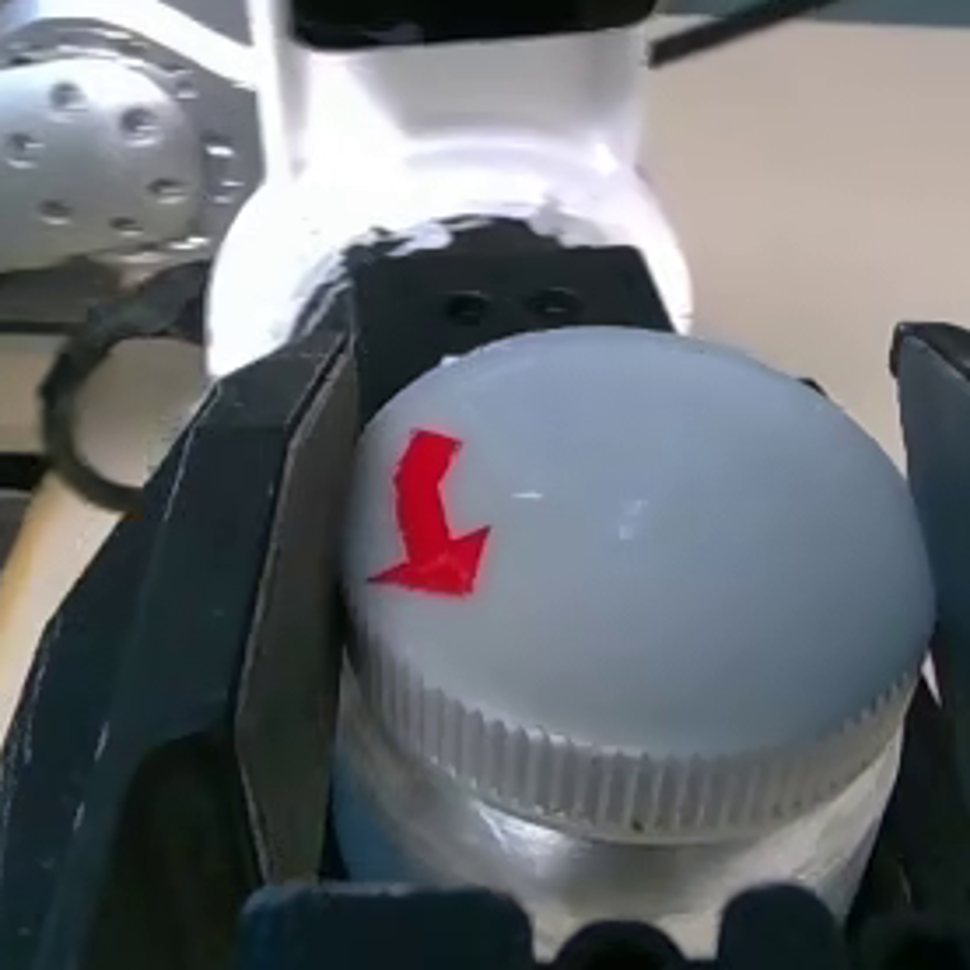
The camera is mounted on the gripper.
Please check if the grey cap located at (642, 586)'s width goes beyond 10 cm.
nope
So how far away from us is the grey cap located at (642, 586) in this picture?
10.6 cm
